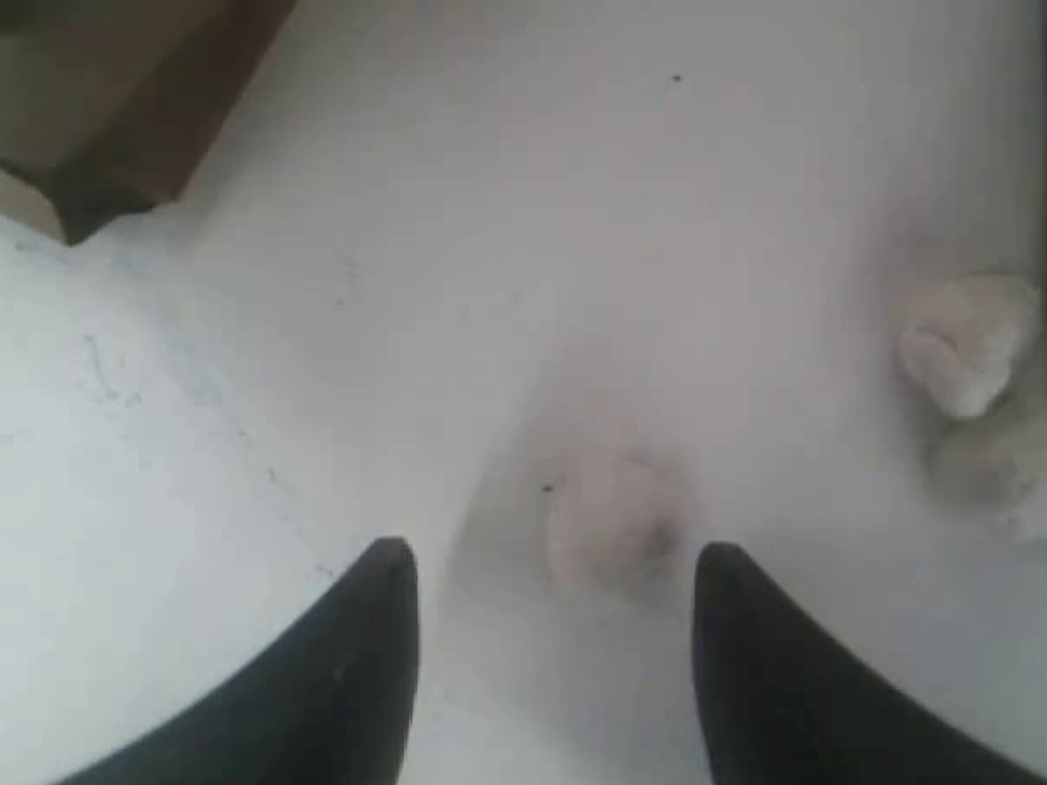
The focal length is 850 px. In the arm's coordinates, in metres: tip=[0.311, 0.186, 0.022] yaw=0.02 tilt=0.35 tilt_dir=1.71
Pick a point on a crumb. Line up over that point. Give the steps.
Crumb: pixel (611, 515)
Spot straight below the gripper: (550, 581)
Offset right in the picture ≈ 0.009 m
Offset up in the picture ≈ 0.011 m
Picture right, in the arm's axes = (cos(yaw), sin(yaw)) = (cos(0.02), sin(0.02)) = (1.000, 0.020)
Picture up, in the arm's axes = (-sin(yaw), cos(yaw)) = (-0.020, 1.000)
Move = offset right × picture right + offset up × picture up = 0.009 × (1.000, 0.020) + 0.011 × (-0.020, 1.000) = (0.009, 0.011) m
Target = tip + move = (0.311, 0.186) + (0.009, 0.011) = (0.320, 0.197) m
Length of the move = √(0.009² + 0.011²) = 0.014 m
Lined up already (within 0.02 m)? 0.014 < 0.02, so yes
